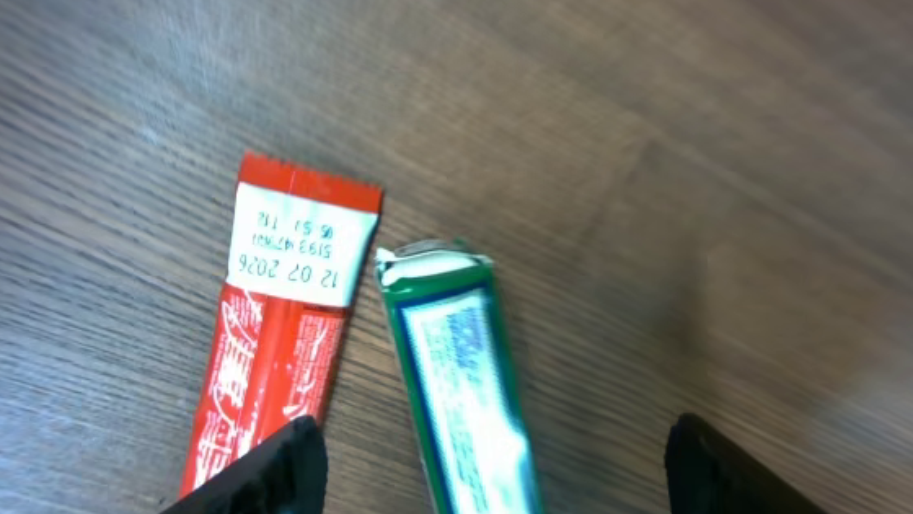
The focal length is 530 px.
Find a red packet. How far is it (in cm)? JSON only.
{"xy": [305, 209], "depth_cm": 13.1}
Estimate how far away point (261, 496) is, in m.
0.07
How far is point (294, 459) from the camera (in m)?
0.08
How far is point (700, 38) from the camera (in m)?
0.15
